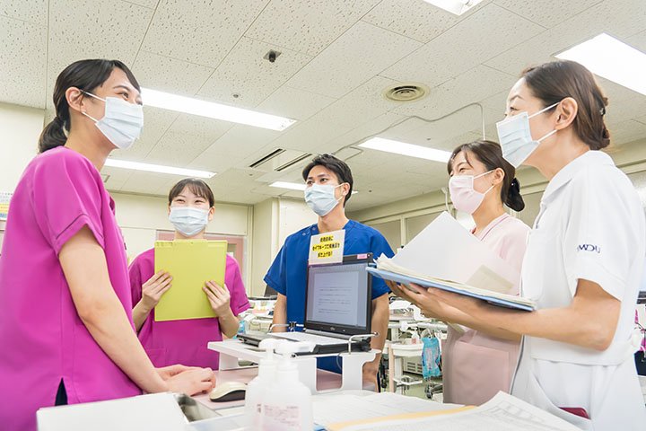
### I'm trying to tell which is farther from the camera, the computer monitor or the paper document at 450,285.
The computer monitor

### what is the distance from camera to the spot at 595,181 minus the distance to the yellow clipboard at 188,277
Around -60.4 cm

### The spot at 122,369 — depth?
Around 107.8 cm

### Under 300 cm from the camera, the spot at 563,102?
Yes

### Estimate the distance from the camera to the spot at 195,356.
Around 175.5 cm

